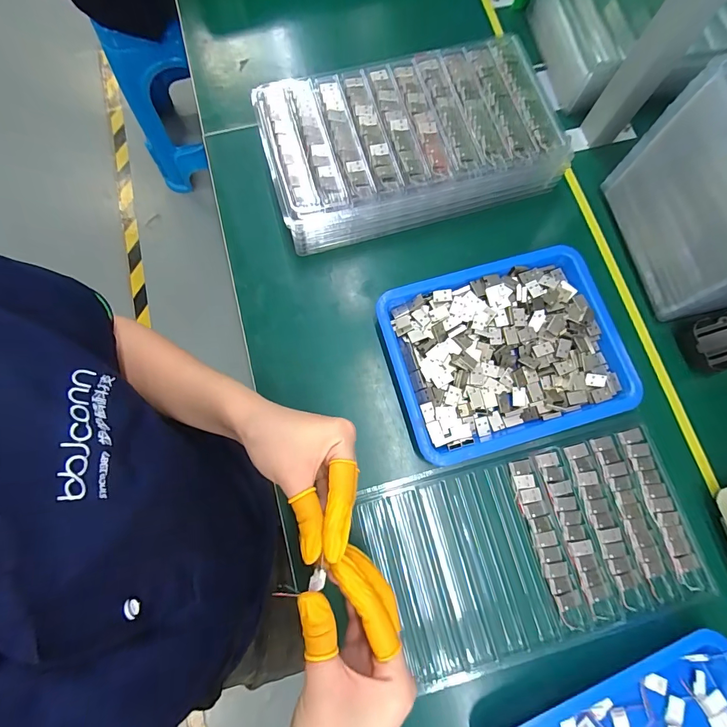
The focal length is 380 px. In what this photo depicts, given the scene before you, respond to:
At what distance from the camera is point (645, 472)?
1.139ft

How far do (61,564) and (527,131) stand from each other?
0.498 metres

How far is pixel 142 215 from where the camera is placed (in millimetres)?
1374

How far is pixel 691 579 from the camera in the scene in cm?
32.9

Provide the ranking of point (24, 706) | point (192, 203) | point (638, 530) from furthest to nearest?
point (192, 203)
point (638, 530)
point (24, 706)

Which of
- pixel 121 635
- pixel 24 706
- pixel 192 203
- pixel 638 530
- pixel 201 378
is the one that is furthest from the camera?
pixel 192 203

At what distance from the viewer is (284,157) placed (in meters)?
0.370

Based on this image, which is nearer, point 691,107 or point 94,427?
point 94,427

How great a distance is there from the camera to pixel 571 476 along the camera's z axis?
346mm

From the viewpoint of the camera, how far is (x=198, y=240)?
4.457ft

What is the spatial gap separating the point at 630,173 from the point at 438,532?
0.407 metres

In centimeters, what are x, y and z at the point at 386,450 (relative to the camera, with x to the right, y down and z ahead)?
(2.2, 8.3, 35.9)

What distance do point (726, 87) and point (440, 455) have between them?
369mm

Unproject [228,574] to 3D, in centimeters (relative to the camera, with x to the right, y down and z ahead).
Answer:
(-11.3, 17.7, 31.5)

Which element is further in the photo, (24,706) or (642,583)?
(642,583)

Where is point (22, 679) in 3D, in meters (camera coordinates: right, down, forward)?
(-0.137, 0.127, 0.151)

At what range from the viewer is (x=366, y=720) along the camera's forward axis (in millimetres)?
206

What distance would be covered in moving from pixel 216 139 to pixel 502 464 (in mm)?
484

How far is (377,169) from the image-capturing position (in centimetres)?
36.9

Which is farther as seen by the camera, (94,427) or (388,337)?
(388,337)

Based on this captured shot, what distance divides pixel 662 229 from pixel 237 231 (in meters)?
0.441

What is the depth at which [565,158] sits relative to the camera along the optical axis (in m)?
0.383

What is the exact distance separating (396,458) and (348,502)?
11.5cm
